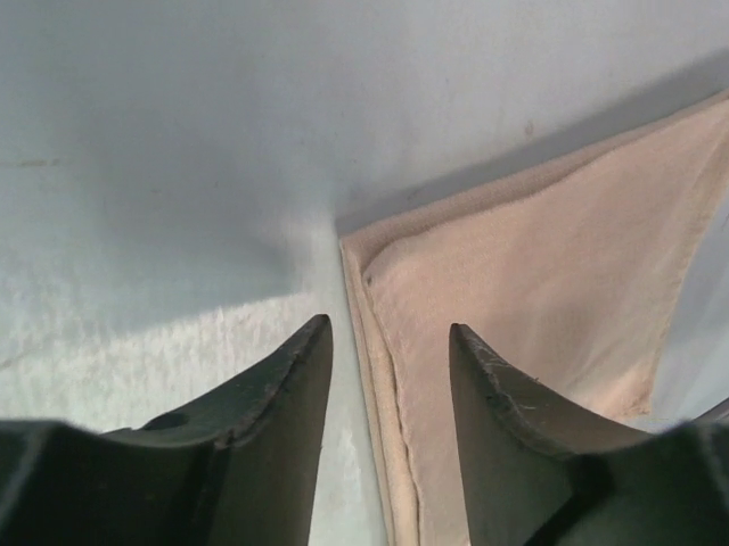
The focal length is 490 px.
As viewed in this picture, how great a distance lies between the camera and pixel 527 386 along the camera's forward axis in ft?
0.304

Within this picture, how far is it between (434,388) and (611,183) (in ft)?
0.406

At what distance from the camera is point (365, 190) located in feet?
0.513

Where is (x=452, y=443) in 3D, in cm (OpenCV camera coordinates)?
(4.6, 8.8, 25.0)

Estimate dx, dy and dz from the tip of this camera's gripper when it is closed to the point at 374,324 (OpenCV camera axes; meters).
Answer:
(-0.004, 0.000, 0.027)

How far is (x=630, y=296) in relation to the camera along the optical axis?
288mm

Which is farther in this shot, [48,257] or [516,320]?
[516,320]

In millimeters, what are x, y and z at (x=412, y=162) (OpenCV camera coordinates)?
(16, -37, 162)

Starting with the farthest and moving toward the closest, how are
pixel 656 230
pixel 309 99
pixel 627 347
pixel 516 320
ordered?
pixel 627 347 > pixel 656 230 > pixel 516 320 > pixel 309 99

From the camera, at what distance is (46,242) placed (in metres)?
0.117

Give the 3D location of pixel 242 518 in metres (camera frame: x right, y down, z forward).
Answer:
(-0.016, 0.032, 0.064)

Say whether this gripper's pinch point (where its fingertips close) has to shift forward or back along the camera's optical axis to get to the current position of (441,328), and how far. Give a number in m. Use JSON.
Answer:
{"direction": "forward", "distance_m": 0.051}

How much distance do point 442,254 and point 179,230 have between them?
0.304 ft

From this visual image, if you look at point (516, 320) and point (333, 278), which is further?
point (516, 320)

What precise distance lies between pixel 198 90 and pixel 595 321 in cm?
24.3

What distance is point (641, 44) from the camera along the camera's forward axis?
0.643 feet

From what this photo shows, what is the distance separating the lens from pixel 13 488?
32 mm

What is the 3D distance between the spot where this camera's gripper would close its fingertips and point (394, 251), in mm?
31

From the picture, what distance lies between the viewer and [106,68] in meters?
0.108

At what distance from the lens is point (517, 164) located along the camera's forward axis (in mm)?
189

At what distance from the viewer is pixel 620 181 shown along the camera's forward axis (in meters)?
0.220

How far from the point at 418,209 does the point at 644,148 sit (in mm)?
124

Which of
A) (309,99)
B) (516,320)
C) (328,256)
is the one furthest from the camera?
(516,320)

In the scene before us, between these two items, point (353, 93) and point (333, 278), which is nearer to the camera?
point (353, 93)

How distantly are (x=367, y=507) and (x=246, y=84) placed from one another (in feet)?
0.677

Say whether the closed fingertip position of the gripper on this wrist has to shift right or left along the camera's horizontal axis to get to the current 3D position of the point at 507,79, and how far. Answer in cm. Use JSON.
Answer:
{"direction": "right", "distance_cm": 4.2}
